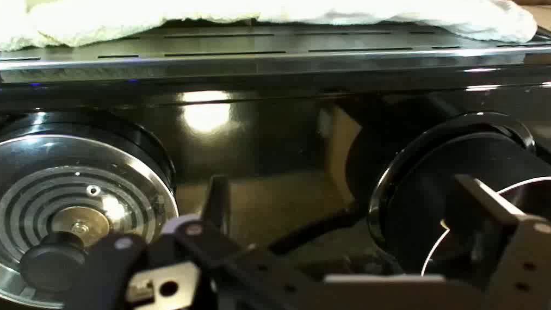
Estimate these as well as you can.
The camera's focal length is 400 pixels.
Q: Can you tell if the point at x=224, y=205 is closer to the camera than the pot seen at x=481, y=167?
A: Yes.
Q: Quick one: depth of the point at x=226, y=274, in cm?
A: 9 centimeters from the camera.
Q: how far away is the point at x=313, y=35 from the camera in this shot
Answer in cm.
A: That's 48 centimeters.
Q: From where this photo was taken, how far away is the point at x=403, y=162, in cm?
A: Depth: 47 centimeters.
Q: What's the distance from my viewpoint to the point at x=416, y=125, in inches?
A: The point at x=416, y=125 sits about 18 inches away.
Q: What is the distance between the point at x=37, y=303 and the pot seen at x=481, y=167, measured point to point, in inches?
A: roughly 19 inches
